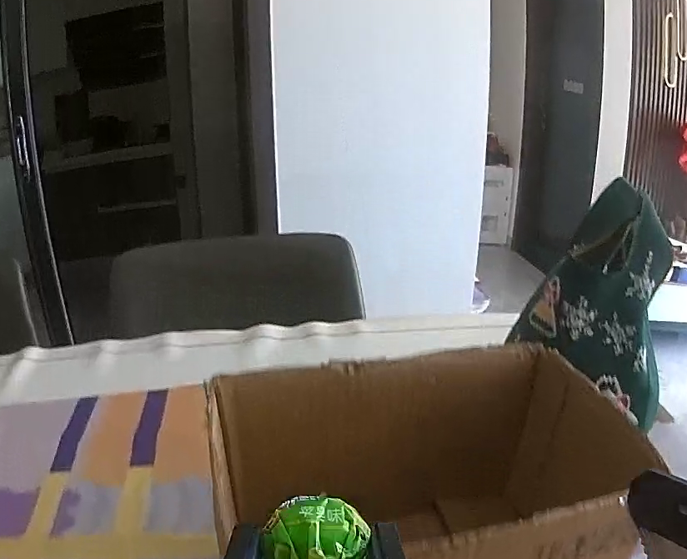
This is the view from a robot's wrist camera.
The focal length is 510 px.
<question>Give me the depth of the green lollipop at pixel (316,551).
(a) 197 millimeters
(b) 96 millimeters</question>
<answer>(b)</answer>
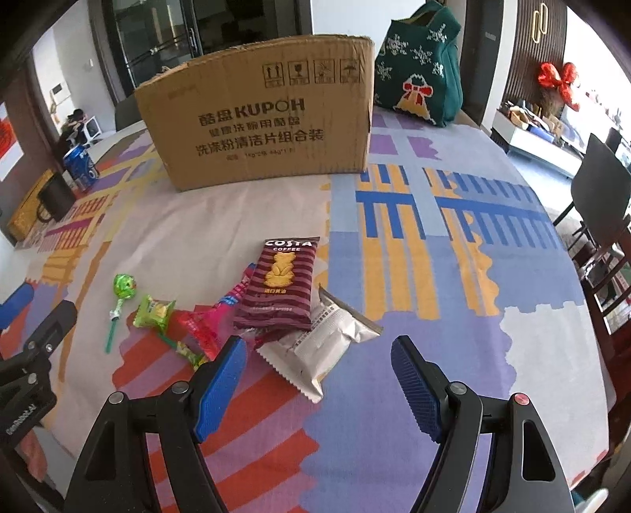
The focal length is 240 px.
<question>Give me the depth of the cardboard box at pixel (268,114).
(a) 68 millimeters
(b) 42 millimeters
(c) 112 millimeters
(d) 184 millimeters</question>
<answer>(d)</answer>
